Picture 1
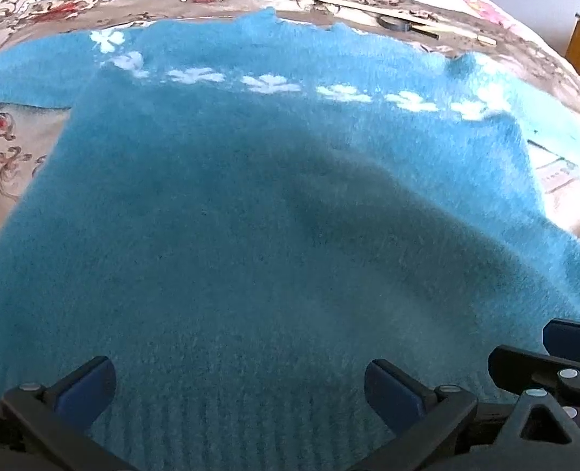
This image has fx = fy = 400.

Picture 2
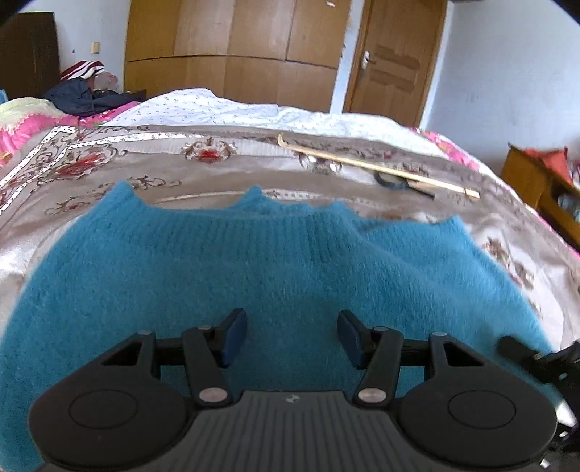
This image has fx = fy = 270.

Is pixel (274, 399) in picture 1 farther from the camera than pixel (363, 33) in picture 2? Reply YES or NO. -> NO
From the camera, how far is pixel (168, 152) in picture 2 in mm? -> 454 mm
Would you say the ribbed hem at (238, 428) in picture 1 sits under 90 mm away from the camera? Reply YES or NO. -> NO
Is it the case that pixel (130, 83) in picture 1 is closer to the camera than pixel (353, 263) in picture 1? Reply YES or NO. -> NO
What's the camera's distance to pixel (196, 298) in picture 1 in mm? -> 187 mm
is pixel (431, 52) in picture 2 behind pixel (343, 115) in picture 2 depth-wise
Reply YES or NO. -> YES
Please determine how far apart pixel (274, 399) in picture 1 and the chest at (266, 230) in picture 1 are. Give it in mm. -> 101 mm
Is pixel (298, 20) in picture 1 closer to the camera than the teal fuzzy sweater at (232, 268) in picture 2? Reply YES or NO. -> NO
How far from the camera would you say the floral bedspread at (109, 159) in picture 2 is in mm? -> 405 mm
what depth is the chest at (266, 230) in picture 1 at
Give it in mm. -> 230 mm
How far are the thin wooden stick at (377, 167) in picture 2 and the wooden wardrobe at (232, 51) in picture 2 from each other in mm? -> 1745 mm
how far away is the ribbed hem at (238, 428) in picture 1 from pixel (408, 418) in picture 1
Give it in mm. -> 75 mm
